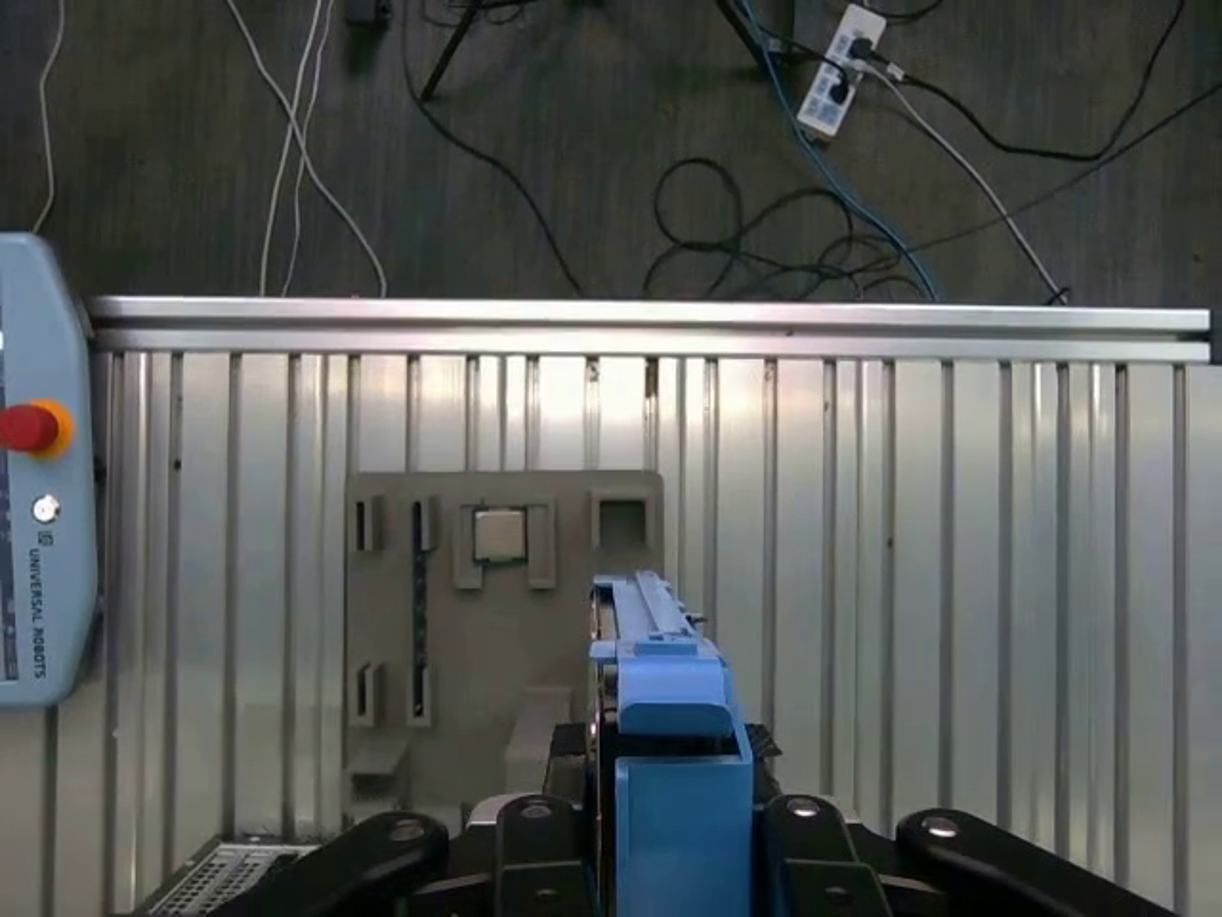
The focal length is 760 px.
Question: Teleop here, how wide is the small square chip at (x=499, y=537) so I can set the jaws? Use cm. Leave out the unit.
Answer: 3.3

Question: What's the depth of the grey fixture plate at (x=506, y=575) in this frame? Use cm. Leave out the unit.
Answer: 49.6

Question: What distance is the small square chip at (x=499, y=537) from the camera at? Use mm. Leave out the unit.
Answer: 488

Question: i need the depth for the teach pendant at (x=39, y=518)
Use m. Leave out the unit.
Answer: 0.465

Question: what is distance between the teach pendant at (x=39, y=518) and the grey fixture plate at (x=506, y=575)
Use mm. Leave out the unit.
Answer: 291

